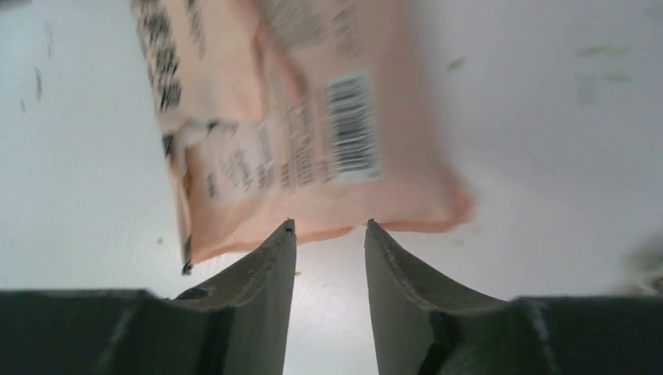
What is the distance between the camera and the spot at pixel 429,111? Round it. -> ~26 cm
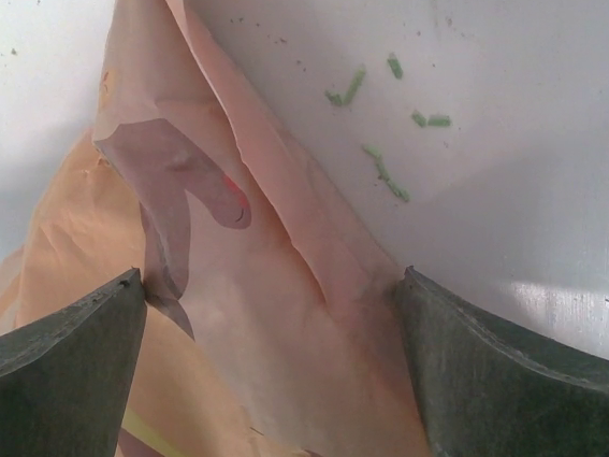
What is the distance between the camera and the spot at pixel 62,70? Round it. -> ~20 cm
